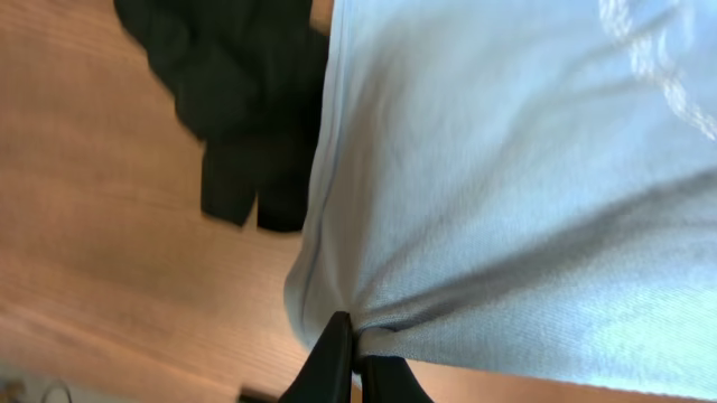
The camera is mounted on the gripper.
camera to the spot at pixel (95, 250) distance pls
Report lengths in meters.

0.413 meters

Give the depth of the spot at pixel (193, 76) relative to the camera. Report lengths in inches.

12.9 inches

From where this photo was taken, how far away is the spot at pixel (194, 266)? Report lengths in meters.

0.411 meters

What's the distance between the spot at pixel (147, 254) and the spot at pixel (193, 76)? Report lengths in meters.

0.213 meters

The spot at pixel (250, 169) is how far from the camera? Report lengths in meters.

0.315 meters

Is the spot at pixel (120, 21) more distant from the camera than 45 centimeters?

no

